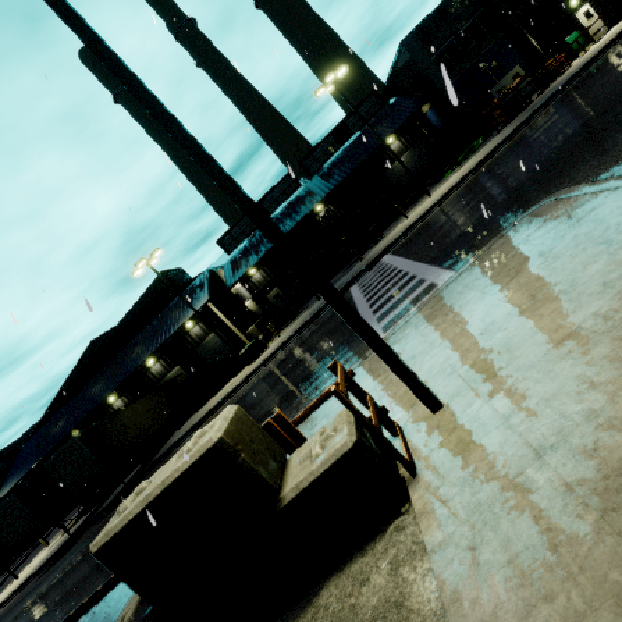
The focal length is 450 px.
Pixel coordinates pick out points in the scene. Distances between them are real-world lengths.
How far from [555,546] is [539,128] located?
68.1ft

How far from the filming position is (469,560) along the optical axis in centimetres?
333

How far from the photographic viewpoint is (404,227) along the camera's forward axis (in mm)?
26276

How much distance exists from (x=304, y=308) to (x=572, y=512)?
32.9m

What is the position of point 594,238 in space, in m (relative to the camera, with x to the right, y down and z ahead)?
(3.92, -1.00, 5.90)

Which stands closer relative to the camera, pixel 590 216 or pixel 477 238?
pixel 590 216

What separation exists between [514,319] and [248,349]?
25.4 metres

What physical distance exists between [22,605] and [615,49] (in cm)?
3963

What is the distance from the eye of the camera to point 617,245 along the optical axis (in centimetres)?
529

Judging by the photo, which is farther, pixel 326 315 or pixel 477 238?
pixel 326 315

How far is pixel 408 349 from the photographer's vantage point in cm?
819

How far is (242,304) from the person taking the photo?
131 ft

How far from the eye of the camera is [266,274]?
149 feet

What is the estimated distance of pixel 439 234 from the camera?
1709cm

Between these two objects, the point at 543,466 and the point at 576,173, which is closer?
the point at 543,466

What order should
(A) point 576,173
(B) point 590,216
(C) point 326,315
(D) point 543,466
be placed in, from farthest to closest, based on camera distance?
(C) point 326,315, (A) point 576,173, (B) point 590,216, (D) point 543,466

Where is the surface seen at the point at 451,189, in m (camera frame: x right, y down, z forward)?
(7.85, -6.74, 24.19)

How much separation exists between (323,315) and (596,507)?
21.6m

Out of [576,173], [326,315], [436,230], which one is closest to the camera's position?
[576,173]

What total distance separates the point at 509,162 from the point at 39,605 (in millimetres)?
26428

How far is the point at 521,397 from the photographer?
173 inches

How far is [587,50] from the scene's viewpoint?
27.2 metres

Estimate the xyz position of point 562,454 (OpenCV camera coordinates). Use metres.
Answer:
(1.99, 1.13, 3.41)
